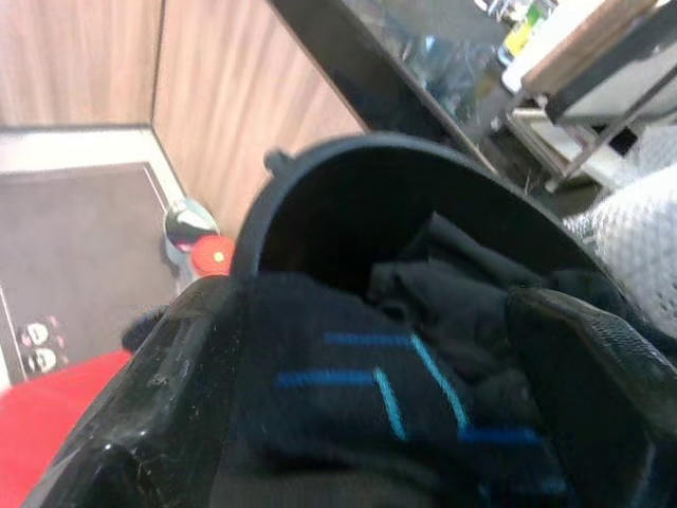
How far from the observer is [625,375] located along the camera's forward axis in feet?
0.22

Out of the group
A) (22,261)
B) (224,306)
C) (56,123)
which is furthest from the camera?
(56,123)

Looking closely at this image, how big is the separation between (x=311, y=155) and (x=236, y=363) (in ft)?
0.58

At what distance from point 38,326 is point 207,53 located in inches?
25.36

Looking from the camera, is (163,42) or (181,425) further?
(163,42)

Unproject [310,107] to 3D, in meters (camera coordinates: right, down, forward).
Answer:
(-0.053, -0.245, 0.721)

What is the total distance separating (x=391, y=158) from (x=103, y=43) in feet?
3.18

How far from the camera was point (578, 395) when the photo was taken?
0.08 metres

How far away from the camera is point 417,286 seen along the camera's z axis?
11.65 inches

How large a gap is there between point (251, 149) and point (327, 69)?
255 mm

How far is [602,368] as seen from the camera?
7.0cm

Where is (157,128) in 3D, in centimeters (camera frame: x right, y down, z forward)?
(-49.9, -33.9, 116.0)

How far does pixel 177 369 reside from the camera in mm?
64

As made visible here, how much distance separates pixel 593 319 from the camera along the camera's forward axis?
7.9 cm

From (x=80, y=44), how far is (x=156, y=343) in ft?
3.72

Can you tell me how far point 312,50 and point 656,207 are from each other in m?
0.56

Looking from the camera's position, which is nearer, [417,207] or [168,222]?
[417,207]

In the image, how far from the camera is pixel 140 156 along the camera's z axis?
1.14m

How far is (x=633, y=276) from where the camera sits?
316 millimetres

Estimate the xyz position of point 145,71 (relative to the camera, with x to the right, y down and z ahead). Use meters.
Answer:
(-0.484, -0.451, 1.058)

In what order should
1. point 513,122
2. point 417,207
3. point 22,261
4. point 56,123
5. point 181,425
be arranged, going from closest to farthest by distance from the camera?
1. point 181,425
2. point 417,207
3. point 513,122
4. point 22,261
5. point 56,123

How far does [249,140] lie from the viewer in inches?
33.98
